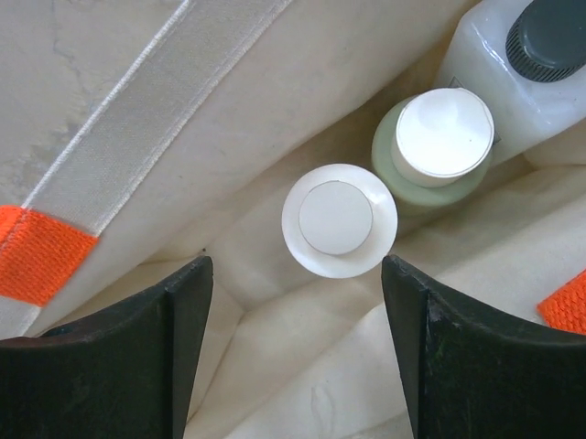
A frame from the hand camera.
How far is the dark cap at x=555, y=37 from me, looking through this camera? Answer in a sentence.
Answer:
From the lens, the dark cap at x=555, y=37 is about 15.3 centimeters away.
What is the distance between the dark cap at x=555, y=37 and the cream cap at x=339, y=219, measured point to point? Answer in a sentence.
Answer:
A straight line from the dark cap at x=555, y=37 to the cream cap at x=339, y=219 would be 12.4 centimeters long.
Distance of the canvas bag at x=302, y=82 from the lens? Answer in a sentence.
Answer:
The distance between the lens and the canvas bag at x=302, y=82 is 17.4 centimeters.
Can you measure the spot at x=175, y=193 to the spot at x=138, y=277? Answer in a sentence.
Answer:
In the real scene, the spot at x=175, y=193 and the spot at x=138, y=277 are separated by 14.4 centimeters, point to point.
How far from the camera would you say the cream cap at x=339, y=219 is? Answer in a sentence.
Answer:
The cream cap at x=339, y=219 has a depth from the camera of 18.9 centimeters.
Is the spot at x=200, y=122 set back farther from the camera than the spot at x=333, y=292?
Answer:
no
